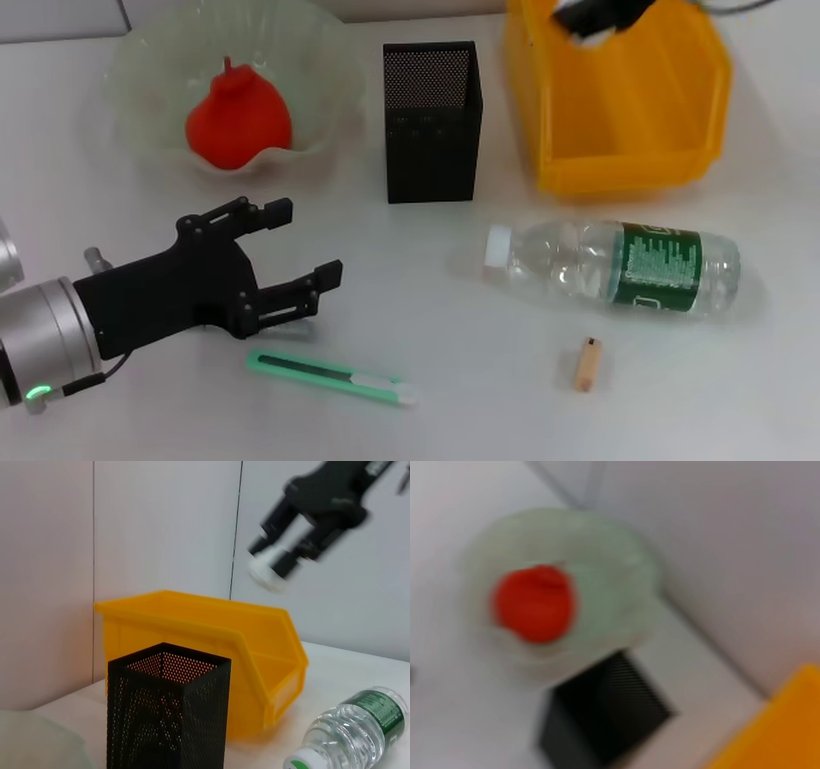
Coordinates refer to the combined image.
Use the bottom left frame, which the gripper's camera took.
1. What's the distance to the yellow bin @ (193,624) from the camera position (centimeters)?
Seen from the camera, the yellow bin @ (193,624) lies at a depth of 39.2 centimeters.
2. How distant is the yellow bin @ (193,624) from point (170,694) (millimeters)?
Measured in 3D, the distance from point (170,694) to the yellow bin @ (193,624) is 125 millimeters.
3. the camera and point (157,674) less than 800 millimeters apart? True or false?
True
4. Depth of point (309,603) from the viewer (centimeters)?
Looking through the camera, point (309,603) is about 79.6 centimeters away.
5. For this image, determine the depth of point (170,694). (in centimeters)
Point (170,694) appears at a camera distance of 27.7 centimeters.
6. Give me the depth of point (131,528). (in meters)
The estimated depth of point (131,528) from the camera is 0.559 meters.
